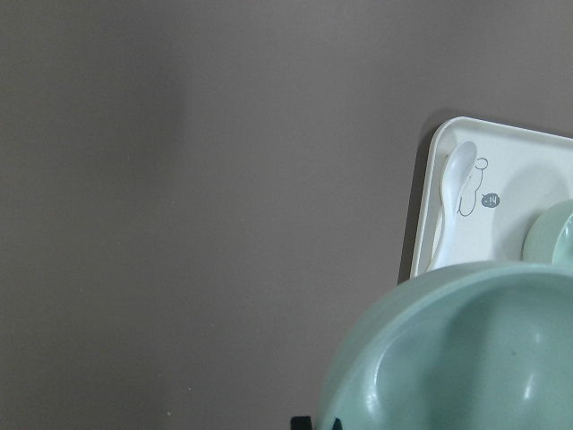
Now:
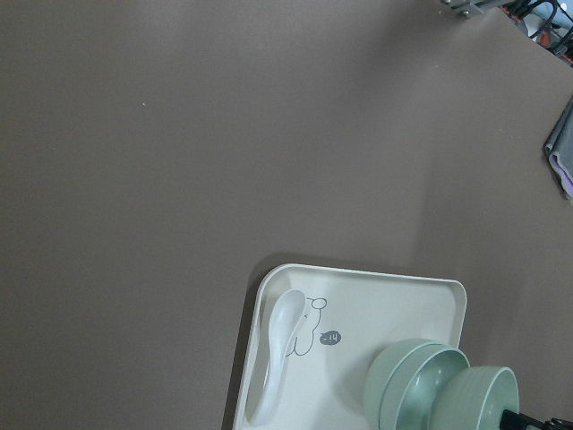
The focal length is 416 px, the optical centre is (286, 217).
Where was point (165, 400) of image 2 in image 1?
[352, 251]
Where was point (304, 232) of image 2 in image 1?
[468, 87]
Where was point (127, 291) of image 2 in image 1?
[318, 140]
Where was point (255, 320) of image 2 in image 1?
[429, 173]
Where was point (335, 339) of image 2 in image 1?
[494, 202]
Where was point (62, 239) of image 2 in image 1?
[263, 85]
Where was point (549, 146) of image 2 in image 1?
out of view
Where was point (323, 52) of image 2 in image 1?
out of view
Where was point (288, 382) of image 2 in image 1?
[454, 242]
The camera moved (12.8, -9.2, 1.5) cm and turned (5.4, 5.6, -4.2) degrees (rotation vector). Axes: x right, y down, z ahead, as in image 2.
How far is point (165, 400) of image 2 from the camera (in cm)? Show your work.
Same point in image 1: (352, 251)
Lens distortion: small
Corrected for the turn = (352, 251) rotated by (-5.4, -5.6, 4.2) degrees = (307, 294)
Disparity in x = 307 - 165 = 142 px
Pixels from centre = 307 - 286 = 21 px
Depth = (focal length × move right - pixels from centre × move ahead) / disparity = (416 × 12.8 - 21 × 1.5) / 142 = (5324.8 - 31.5) / 142 = 5293.3 / 142 = 37.3 cm
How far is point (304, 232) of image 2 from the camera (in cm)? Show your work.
Same point in image 1: (468, 87)
Lens distortion: small
Corrected for the turn = (468, 87) rotated by (-5.4, -5.6, 4.2) degrees = (425, 144)
Disparity in x = 425 - 304 = 121 px
Pixels from centre = 425 - 286 = 139 px
Depth = (focal length × move right - pixels from centre × move ahead) / disparity = (416 × 12.8 - 139 × 1.5) / 121 = (5324.8 - 208.5) / 121 = 5116.3 / 121 = 42.3 cm
